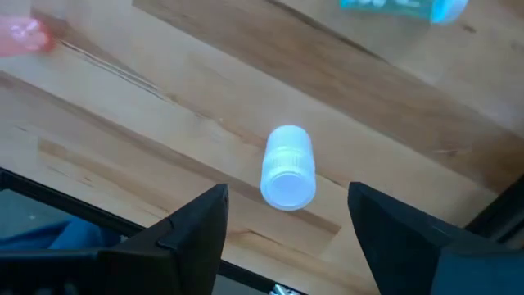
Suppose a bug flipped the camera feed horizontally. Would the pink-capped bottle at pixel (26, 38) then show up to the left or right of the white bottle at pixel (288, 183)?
Right.
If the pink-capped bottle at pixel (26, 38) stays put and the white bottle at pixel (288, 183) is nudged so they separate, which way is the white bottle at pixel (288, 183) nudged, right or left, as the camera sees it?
Right.
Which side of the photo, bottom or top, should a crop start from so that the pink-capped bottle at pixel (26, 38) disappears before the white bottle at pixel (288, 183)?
Top.
